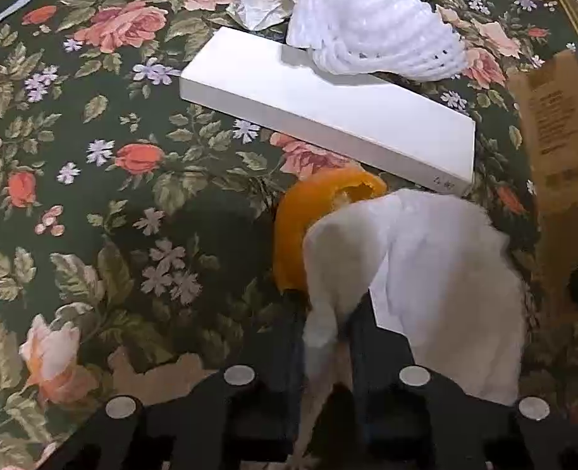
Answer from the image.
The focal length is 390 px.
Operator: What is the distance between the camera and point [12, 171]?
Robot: about 15.2 cm
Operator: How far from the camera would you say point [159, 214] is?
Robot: about 15.8 cm
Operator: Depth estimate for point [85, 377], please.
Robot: about 12.4 cm
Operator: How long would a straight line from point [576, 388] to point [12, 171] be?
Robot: about 30.3 cm
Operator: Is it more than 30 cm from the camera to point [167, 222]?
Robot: nope
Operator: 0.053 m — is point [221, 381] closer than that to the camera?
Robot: nope
